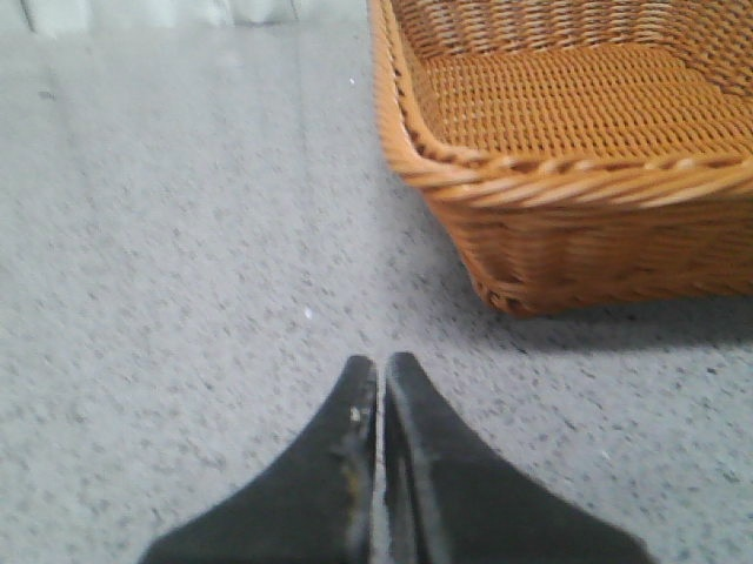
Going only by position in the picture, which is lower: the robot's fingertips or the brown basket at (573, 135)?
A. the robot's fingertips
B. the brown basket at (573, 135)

A

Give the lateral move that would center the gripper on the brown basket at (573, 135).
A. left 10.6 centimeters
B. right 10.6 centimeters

B

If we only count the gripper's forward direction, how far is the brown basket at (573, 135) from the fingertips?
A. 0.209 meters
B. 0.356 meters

A

